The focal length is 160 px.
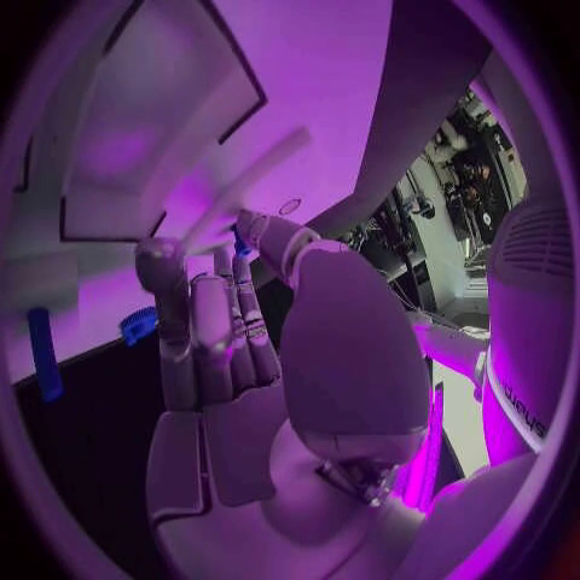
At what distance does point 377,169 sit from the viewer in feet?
0.57

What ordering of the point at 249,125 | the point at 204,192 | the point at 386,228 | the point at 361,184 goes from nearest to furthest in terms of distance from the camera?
the point at 249,125 < the point at 204,192 < the point at 361,184 < the point at 386,228

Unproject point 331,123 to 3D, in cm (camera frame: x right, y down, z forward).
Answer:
(2.7, -8.0, 7.6)

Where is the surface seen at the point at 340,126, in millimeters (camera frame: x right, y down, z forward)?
(34, -83, 80)

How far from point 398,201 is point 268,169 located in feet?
2.29

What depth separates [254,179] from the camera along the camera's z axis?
0.290 ft

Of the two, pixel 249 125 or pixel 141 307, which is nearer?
pixel 249 125

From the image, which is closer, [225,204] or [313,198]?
[225,204]

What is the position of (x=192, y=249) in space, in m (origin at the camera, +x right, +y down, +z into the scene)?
(-0.076, -0.026, 0.118)

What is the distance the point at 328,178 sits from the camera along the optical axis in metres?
0.14

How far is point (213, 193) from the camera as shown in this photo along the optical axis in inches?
3.20

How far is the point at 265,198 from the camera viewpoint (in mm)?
112

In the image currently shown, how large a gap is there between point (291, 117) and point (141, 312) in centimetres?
22.6

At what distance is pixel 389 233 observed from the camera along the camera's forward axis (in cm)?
56.1

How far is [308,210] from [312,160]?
9.1 centimetres

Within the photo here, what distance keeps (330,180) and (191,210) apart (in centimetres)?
12.8

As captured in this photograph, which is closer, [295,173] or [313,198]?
[295,173]

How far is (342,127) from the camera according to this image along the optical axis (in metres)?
0.08

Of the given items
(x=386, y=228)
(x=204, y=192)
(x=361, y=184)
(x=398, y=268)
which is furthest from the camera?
(x=398, y=268)

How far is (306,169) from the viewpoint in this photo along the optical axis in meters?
0.11

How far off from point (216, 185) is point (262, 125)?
0.117 ft

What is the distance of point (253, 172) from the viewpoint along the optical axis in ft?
0.27

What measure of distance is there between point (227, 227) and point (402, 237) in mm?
650
